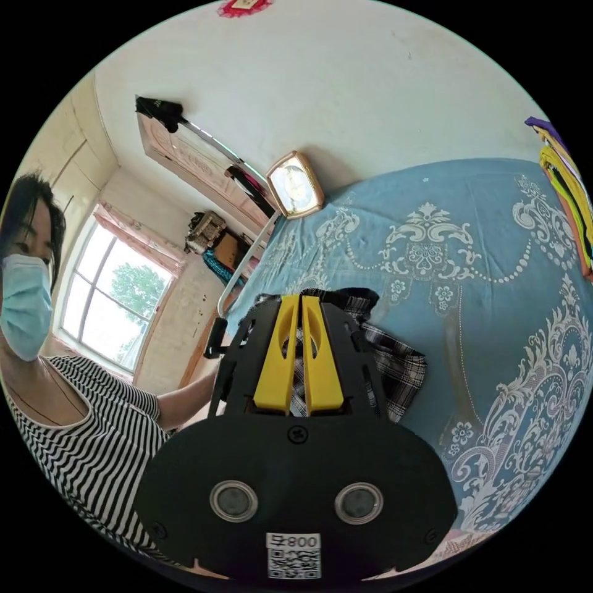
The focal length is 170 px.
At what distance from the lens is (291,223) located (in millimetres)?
870

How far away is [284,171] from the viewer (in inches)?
27.57

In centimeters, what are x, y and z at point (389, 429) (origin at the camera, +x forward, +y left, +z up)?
(4.4, -3.1, -4.3)

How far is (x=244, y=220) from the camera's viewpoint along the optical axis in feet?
5.257

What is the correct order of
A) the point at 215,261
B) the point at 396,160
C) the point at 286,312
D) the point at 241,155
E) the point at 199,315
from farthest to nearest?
1. the point at 199,315
2. the point at 215,261
3. the point at 241,155
4. the point at 396,160
5. the point at 286,312

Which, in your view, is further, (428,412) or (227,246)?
(227,246)

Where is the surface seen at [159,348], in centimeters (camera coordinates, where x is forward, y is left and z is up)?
(206.6, 212.3, -71.4)

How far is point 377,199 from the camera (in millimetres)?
467

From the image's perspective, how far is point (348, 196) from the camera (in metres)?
0.592

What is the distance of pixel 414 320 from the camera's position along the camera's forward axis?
258mm

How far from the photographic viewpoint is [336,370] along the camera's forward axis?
0.071 metres

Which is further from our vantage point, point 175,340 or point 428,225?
point 175,340

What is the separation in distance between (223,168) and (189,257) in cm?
160.0

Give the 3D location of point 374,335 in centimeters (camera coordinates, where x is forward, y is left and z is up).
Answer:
(28.8, -13.6, -6.0)

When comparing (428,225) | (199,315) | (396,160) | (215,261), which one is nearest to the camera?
(428,225)

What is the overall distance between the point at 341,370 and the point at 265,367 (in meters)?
0.033

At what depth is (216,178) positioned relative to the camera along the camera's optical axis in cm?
110.3

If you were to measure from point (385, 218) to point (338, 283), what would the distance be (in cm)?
22.7

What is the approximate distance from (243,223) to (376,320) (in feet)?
5.589

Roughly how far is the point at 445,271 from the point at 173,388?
347.2 cm

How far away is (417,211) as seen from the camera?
33.9 cm

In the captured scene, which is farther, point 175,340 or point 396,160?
point 175,340

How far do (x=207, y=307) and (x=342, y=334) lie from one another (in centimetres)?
273.2
